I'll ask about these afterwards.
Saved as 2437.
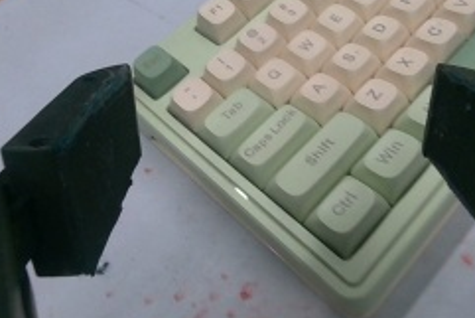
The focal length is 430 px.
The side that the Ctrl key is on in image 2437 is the right.
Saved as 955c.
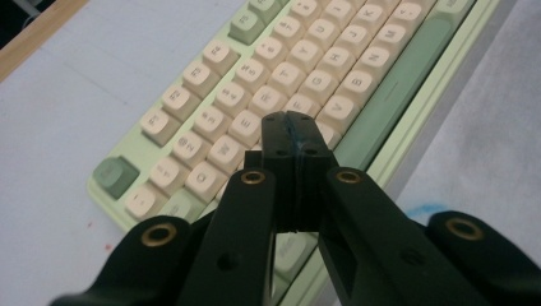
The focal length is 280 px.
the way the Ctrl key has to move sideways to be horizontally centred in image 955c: right.
